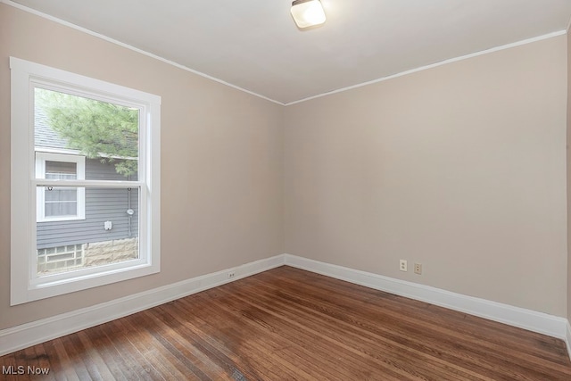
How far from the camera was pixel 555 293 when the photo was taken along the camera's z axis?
2346 millimetres

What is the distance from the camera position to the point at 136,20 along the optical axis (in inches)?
87.7

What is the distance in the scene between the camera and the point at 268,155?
13.7ft

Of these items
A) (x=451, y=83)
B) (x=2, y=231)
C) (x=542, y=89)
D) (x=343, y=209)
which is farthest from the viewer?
(x=343, y=209)

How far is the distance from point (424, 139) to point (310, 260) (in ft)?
7.42

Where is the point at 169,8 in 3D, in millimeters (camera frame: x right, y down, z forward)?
(-890, -1392, 2072)

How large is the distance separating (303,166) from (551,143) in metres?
2.72

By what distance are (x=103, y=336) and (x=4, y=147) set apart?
5.45 ft

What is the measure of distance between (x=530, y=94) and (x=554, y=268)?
1.55m

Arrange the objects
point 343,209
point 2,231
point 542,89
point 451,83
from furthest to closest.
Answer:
point 343,209 → point 451,83 → point 542,89 → point 2,231

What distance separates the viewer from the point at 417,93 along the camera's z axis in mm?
3066

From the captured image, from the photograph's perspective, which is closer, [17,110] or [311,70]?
[17,110]

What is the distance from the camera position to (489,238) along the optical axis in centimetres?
264

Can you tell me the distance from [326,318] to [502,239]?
72.2 inches

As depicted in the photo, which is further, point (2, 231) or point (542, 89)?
point (542, 89)

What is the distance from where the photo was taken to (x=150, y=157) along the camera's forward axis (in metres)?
2.83

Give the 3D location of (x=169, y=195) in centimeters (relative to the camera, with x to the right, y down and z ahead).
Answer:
(-128, 6, 298)

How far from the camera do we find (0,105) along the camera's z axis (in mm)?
1988

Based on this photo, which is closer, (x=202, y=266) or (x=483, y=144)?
(x=483, y=144)

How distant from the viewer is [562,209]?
7.61 ft

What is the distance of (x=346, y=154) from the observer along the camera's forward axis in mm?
3672

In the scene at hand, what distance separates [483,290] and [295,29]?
3.04m

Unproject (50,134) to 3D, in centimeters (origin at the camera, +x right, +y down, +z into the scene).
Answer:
(-199, -48, 230)
